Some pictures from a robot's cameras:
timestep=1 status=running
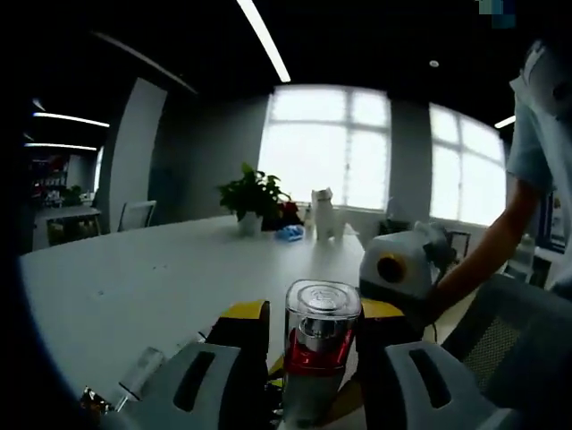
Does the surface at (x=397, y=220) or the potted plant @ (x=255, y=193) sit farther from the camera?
The surface at (x=397, y=220).
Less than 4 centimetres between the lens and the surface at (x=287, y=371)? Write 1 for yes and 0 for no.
0
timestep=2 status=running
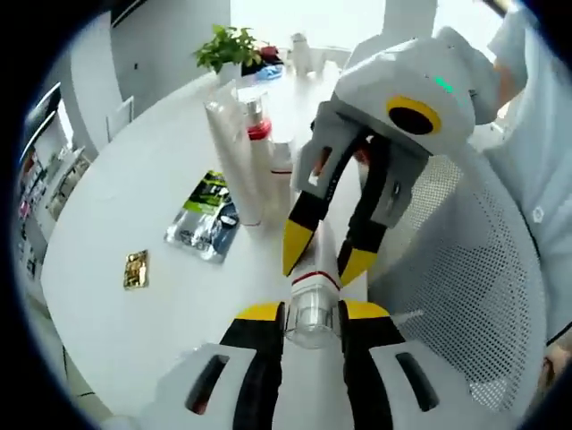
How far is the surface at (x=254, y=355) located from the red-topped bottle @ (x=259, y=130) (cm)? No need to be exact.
19 centimetres.
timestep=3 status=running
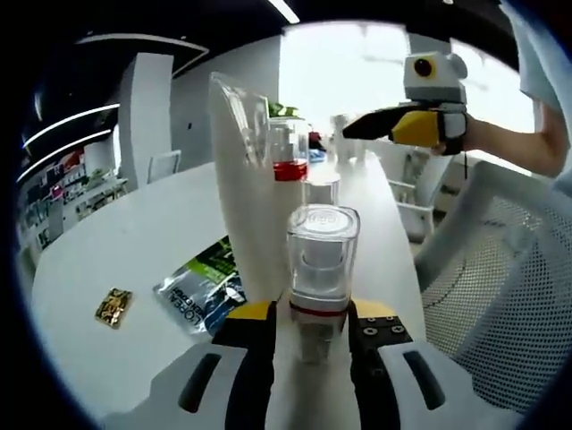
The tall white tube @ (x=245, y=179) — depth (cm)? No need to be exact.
9 centimetres.
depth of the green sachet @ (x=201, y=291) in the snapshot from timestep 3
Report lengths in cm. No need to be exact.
18 centimetres.
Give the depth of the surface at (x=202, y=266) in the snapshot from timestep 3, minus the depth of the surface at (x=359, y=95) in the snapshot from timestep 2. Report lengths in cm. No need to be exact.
14 centimetres.
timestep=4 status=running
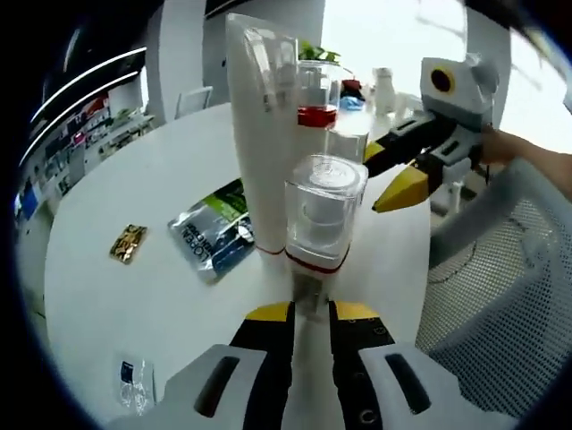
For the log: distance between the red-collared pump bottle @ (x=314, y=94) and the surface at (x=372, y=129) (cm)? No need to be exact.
54 centimetres.
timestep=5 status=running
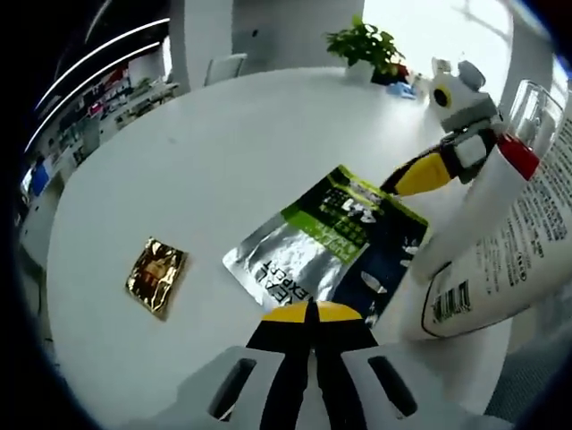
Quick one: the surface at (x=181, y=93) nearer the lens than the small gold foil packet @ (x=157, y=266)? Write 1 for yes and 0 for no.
0
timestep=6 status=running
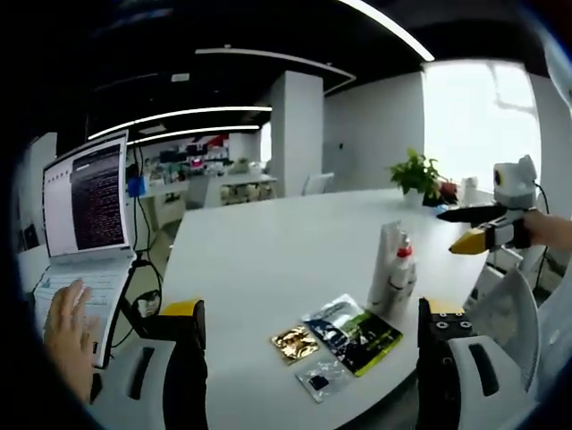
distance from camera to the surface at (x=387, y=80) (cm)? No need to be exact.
214 centimetres.
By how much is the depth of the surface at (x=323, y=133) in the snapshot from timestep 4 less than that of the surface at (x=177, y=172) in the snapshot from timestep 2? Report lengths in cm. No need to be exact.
21 centimetres.
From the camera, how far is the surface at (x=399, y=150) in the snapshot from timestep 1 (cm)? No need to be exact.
206 centimetres.
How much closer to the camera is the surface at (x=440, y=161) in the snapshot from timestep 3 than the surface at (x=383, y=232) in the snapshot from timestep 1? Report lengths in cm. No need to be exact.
130 centimetres.
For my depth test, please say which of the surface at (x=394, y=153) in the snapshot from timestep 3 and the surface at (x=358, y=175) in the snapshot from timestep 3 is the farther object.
The surface at (x=394, y=153) in the snapshot from timestep 3.
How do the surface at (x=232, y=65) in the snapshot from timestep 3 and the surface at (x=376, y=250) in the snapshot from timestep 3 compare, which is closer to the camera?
The surface at (x=376, y=250) in the snapshot from timestep 3.
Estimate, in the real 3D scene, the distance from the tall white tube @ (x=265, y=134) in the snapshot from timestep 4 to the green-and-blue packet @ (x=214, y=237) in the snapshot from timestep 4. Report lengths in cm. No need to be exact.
15 centimetres.
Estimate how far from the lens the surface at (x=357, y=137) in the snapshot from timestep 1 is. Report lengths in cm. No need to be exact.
220 centimetres.
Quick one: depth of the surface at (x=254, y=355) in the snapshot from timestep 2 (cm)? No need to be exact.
6 centimetres.
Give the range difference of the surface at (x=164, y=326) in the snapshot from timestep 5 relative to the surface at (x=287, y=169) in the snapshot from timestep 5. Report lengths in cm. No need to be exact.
-11 centimetres.
